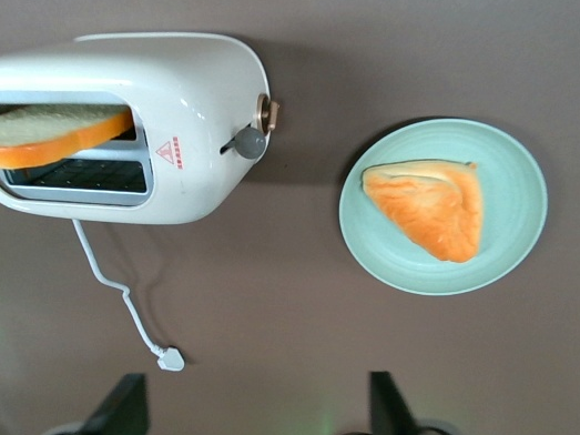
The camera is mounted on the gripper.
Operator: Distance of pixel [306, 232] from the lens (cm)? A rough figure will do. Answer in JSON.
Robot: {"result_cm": 50}
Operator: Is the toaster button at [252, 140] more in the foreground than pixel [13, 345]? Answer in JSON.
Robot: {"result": true}
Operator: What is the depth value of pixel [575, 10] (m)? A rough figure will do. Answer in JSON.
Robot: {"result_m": 0.35}
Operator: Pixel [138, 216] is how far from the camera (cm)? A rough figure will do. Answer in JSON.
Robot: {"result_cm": 34}
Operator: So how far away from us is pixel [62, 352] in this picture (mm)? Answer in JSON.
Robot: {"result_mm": 692}
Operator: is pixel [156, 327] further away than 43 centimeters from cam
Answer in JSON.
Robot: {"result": true}
